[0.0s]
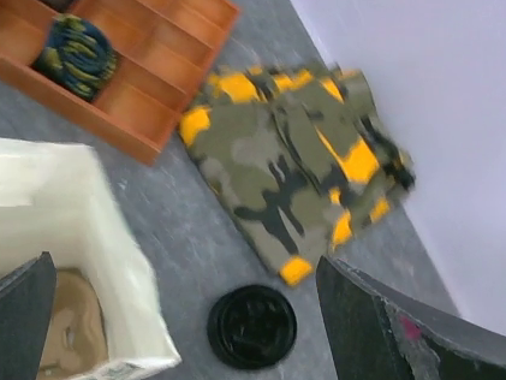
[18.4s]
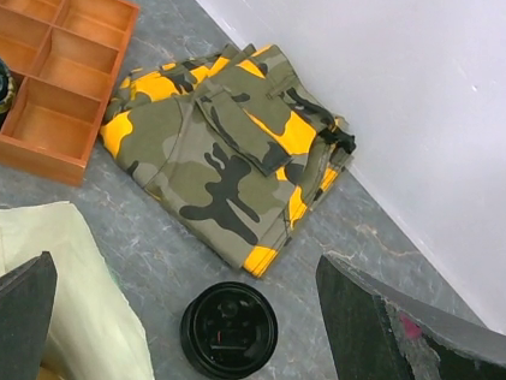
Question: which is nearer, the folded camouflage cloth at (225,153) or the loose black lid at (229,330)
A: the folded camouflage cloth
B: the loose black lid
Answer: B

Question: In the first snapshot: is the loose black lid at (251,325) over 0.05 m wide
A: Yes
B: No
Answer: A

